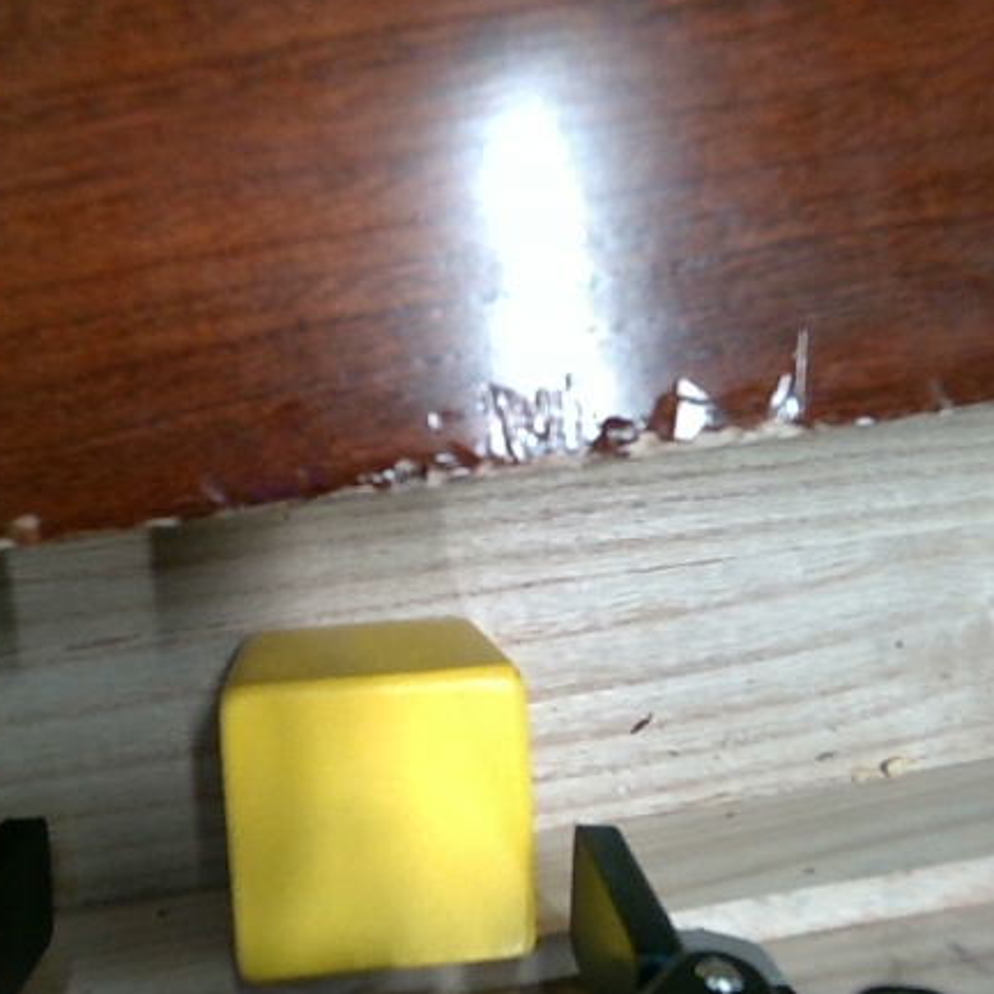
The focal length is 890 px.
To center on the yellow block seen at 376,794, the arm must translate right.
The range from the camera to the yellow block seen at 376,794 is 15 cm.
